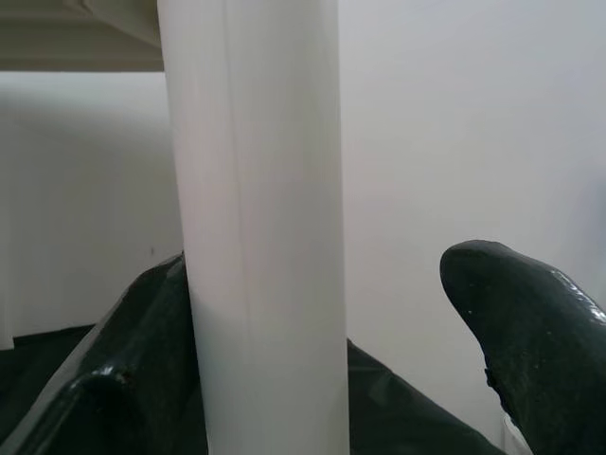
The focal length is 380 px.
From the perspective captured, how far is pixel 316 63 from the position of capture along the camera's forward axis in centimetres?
6.7

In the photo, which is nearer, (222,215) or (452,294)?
(222,215)

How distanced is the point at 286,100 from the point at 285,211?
19 millimetres

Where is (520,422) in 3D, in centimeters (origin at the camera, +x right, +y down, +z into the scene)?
(4.1, 3.7, 7.1)

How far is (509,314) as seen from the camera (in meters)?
0.073

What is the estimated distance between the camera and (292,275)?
7.0 centimetres

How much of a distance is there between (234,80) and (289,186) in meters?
0.020

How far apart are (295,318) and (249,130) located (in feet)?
0.116

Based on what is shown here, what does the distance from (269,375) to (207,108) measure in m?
0.051

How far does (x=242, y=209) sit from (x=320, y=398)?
42 mm

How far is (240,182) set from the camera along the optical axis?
6.7cm

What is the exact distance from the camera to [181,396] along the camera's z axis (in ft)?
0.236

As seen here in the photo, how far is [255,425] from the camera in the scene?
0.252 ft

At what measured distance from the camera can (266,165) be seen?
6.6 cm

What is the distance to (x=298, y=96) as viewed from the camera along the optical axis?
67mm

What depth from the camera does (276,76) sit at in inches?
2.53

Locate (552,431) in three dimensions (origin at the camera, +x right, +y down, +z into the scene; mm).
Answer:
(41, 34, 62)

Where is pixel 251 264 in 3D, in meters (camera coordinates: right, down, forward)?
(-0.009, 0.008, 0.069)

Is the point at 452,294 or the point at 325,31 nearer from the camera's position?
the point at 325,31

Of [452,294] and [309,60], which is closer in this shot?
[309,60]
